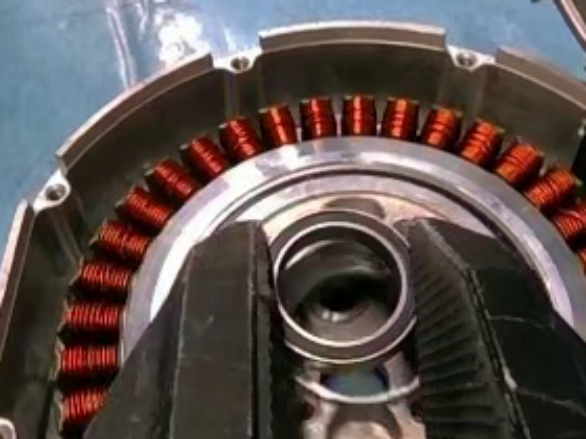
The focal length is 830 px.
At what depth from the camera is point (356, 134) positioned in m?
0.123

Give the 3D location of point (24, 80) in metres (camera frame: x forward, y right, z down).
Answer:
(0.166, -0.055, -0.029)

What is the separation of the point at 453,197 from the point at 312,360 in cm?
3.3

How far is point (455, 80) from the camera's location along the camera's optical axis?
126mm

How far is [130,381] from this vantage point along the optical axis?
0.073 m

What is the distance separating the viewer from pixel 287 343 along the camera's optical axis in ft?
0.317

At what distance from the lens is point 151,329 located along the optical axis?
7.9cm

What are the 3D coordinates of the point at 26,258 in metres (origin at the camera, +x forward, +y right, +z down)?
(0.106, -0.035, 0.005)

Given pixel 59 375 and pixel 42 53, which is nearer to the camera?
pixel 59 375

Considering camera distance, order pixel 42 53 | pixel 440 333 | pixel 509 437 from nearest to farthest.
pixel 509 437, pixel 440 333, pixel 42 53

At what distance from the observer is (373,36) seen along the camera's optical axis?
0.125 metres

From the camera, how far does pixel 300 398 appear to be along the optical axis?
0.096 meters

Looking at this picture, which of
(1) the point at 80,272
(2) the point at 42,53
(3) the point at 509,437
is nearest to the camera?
(3) the point at 509,437

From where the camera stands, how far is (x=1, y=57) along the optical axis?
17.0 centimetres

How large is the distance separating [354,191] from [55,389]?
0.047m

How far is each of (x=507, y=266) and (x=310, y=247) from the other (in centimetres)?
2.8

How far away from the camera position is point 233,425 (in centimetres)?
6.5

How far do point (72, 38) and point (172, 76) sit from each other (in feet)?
0.201

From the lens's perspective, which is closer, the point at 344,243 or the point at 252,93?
the point at 344,243

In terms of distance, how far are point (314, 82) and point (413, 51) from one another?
0.051 ft

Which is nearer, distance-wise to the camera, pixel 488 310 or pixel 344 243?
pixel 488 310

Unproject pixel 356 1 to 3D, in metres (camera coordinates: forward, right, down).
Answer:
(0.175, 0.014, -0.046)
